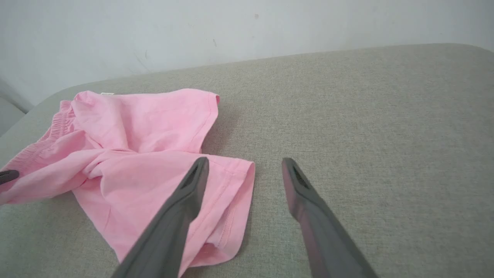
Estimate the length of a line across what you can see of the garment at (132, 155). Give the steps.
Actual span ≈ 19.7 cm
Edges: (111, 246), (148, 94)
Apparent span = √((148 - 111)² + (246 - 94)²) = 156 px
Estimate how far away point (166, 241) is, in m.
0.06
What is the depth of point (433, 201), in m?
0.15
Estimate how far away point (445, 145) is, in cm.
18.3
